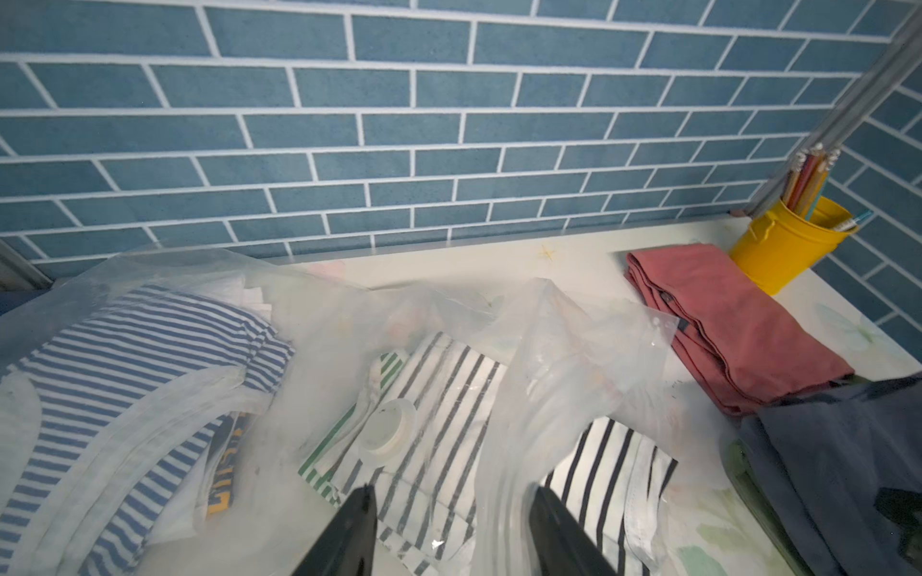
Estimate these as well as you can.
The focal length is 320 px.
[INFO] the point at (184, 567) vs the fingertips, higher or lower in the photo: lower
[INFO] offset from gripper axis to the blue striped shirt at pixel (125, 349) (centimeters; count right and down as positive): (-32.2, 10.0)
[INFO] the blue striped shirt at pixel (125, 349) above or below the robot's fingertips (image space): above
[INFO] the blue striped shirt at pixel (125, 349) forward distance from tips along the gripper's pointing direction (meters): 0.199
